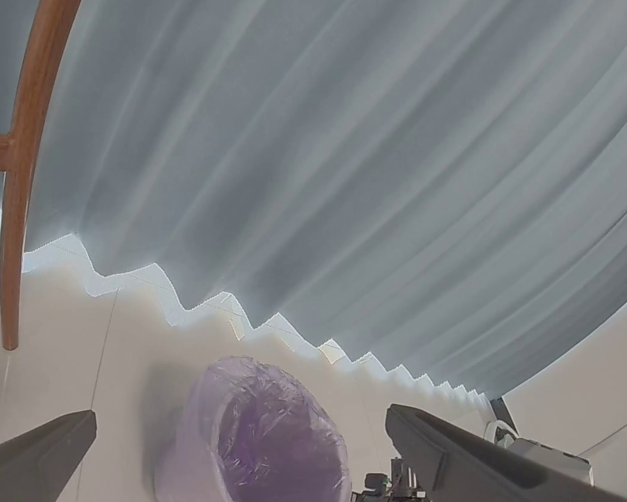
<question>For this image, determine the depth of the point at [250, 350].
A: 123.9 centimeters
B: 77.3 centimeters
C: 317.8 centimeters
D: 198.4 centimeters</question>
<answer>B</answer>
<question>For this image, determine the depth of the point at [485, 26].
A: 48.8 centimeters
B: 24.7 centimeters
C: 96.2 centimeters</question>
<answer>A</answer>
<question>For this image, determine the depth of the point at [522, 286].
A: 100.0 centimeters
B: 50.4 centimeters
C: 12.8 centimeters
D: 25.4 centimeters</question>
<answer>A</answer>
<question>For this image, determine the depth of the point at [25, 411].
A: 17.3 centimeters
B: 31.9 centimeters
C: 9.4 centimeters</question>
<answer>B</answer>
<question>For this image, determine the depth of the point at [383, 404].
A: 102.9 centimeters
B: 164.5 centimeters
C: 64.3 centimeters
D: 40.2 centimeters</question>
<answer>A</answer>
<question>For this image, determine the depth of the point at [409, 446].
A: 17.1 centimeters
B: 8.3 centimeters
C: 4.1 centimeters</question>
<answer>B</answer>
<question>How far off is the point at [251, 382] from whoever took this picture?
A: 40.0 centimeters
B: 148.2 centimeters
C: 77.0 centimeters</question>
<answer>A</answer>
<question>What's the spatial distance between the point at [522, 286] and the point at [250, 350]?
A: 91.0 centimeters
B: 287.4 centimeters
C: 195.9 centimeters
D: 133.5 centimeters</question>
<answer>A</answer>
